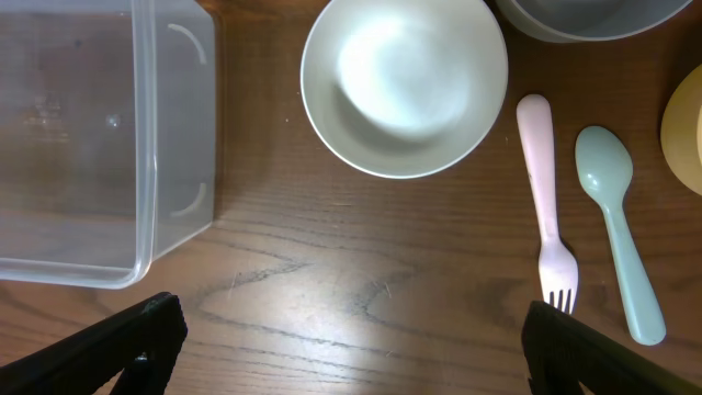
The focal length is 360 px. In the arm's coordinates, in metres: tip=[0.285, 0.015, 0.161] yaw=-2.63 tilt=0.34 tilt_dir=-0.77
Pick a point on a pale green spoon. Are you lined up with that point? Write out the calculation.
Pale green spoon: pixel (603, 159)
Where the gripper would land: (372, 219)
Offset right in the picture ≈ 0.154 m
Offset up in the picture ≈ 0.047 m
Picture right, in the arm's axes = (cos(yaw), sin(yaw)) = (cos(-2.63), sin(-2.63)) = (-0.872, -0.490)
Picture up, in the arm's axes = (-sin(yaw), cos(yaw)) = (0.490, -0.872)
Move = offset right * picture right + offset up * picture up = 0.154 * (-0.872, -0.490) + 0.047 * (0.490, -0.872) = (-0.111, -0.116) m
New position = tip + move = (0.285, 0.015) + (-0.111, -0.116) = (0.174, -0.101) m
Distance to move = sqrt((-0.111)^2 + (-0.116)^2) = 0.161 m
Lined up (within 0.02 m)? 0.161 >= 0.02, so no
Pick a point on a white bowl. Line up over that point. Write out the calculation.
White bowl: pixel (403, 72)
Where the gripper would land: (372, 219)
Offset right in the picture ≈ 0.020 m
Offset up in the picture ≈ 0.105 m
Picture right, in the arm's axes = (cos(yaw), sin(yaw)) = (cos(-2.63), sin(-2.63)) = (-0.872, -0.490)
Picture up, in the arm's axes = (-sin(yaw), cos(yaw)) = (0.490, -0.872)
Move = offset right * picture right + offset up * picture up = 0.020 * (-0.872, -0.490) + 0.105 * (0.490, -0.872) = (0.034, -0.101) m
New position = tip + move = (0.285, 0.015) + (0.034, -0.101) = (0.319, -0.086) m
Distance to move = sqrt(0.034^2 + (-0.101)^2) = 0.107 m
Already lined up (within 0.02 m)? 0.107 >= 0.02, so no
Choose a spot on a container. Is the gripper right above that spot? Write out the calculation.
Container: pixel (108, 59)
Where the gripper would land: (372, 219)
Offset right in the picture ≈ -0.205 m
Offset up in the picture ≈ 0.120 m
Picture right, in the arm's axes = (cos(yaw), sin(yaw)) = (cos(-2.63), sin(-2.63)) = (-0.872, -0.490)
Picture up, in the arm's axes = (-sin(yaw), cos(yaw)) = (0.490, -0.872)
Move = offset right * picture right + offset up * picture up = -0.205 * (-0.872, -0.490) + 0.120 * (0.490, -0.872) = (0.238, -0.004) m
New position = tip + move = (0.285, 0.015) + (0.238, -0.004) = (0.523, 0.011) m
Distance to move = sqrt(0.238^2 + (-0.004)^2) = 0.238 m
Lined up (within 0.02 m)? 0.238 >= 0.02, so no
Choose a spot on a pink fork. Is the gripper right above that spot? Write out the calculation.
Pink fork: pixel (556, 259)
Where the gripper would land: (372, 219)
Offset right in the picture ≈ 0.130 m
Offset up in the picture ≈ -0.024 m
Picture right, in the arm's axes = (cos(yaw), sin(yaw)) = (cos(-2.63), sin(-2.63)) = (-0.872, -0.490)
Picture up, in the arm's axes = (-sin(yaw), cos(yaw)) = (0.490, -0.872)
Move = offset right * picture right + offset up * picture up = 0.130 * (-0.872, -0.490) + (-0.024) * (0.490, -0.872) = (-0.125, -0.043) m
New position = tip + move = (0.285, 0.015) + (-0.125, -0.043) = (0.160, -0.028) m
Distance to move = sqrt((-0.125)^2 + (-0.043)^2) = 0.132 m
Lined up (within 0.02 m)? 0.132 >= 0.02, so no
